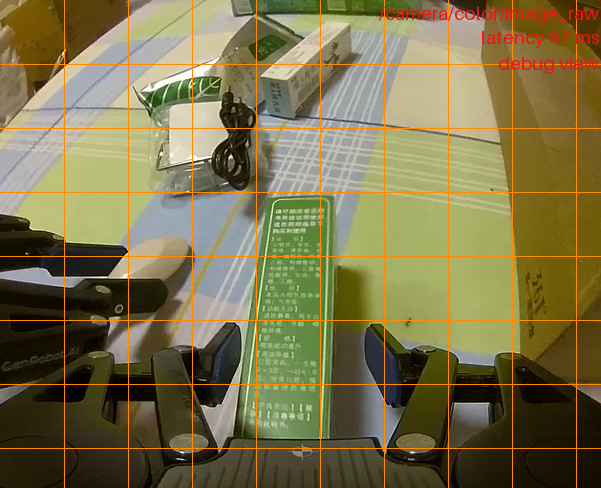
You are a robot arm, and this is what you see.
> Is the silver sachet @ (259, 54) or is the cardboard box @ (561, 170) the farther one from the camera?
The silver sachet
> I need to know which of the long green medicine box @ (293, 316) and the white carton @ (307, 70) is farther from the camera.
The white carton
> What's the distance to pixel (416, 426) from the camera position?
63 millimeters
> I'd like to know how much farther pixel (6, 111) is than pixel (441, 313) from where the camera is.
696 millimeters
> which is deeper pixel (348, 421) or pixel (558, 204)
Pixel (348, 421)
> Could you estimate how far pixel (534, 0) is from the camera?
155 millimeters
